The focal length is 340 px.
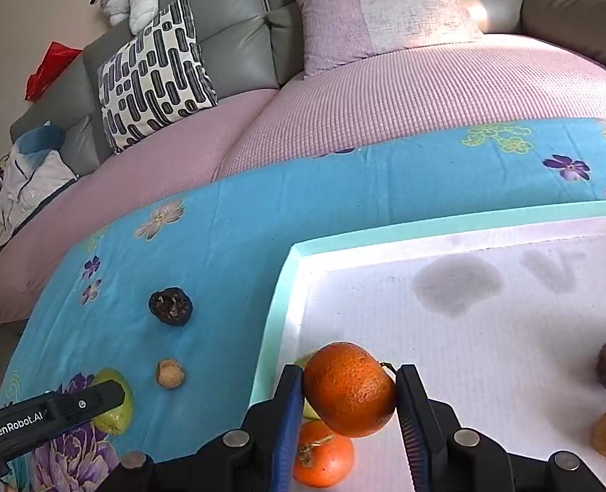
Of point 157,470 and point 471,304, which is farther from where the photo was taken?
point 471,304

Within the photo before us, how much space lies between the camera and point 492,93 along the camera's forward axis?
38.6cm

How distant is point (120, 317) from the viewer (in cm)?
33.4

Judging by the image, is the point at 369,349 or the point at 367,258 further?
the point at 367,258

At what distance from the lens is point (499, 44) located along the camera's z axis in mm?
508

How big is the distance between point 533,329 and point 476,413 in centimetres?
6.2

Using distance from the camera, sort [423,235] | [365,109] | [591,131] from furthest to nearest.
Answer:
[365,109] > [591,131] > [423,235]

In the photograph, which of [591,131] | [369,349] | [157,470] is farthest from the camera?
[591,131]

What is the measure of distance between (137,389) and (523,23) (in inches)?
42.14

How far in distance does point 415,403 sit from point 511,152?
11.66 inches

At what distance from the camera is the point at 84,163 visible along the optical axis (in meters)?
1.163

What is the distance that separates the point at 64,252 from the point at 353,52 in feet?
2.594

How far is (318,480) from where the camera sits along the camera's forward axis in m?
0.134

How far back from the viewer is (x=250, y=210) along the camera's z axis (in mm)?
370

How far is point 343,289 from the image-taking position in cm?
23.9

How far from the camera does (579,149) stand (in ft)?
0.828

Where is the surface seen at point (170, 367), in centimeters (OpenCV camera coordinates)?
(-10.3, 8.8, 23.2)

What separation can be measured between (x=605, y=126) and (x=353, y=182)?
0.313m

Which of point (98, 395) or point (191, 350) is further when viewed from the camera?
point (191, 350)

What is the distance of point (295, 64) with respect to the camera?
0.872 meters

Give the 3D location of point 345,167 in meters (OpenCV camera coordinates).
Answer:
(0.044, -0.085, 0.359)

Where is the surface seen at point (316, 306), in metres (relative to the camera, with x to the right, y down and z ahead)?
(0.009, 0.042, 0.238)

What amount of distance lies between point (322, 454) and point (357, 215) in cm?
20.7
